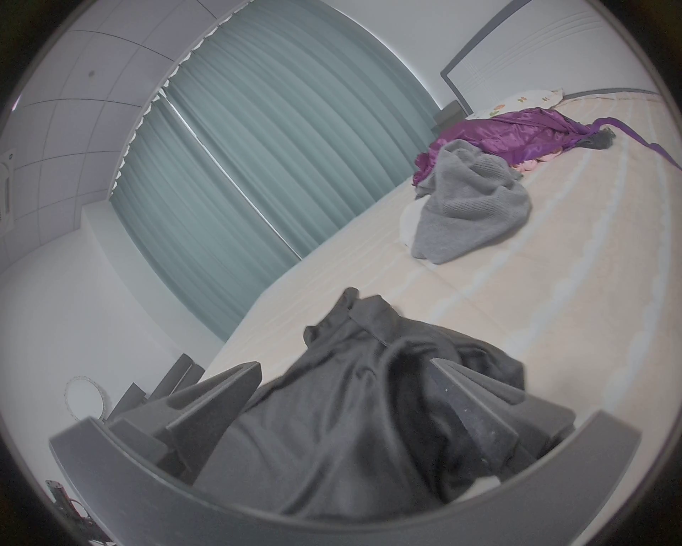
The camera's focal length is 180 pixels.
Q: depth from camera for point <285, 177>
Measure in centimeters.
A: about 131.1 cm
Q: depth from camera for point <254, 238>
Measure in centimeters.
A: about 152.4 cm
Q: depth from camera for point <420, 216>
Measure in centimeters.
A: about 26.4 cm
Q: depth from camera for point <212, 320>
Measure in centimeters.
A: about 195.6 cm
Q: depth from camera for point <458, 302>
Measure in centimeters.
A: about 15.8 cm
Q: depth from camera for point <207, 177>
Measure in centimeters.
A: about 129.2 cm
